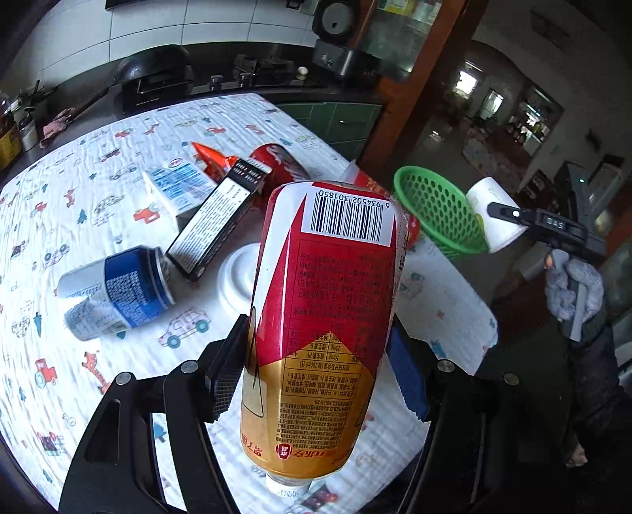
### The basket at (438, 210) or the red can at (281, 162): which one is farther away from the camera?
the basket

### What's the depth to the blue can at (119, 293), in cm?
13.8 cm

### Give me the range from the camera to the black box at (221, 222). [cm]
21.6 cm

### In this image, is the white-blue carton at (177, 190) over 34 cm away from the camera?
no

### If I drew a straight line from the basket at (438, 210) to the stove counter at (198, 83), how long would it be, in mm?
857 mm

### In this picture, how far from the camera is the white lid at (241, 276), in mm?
222 mm

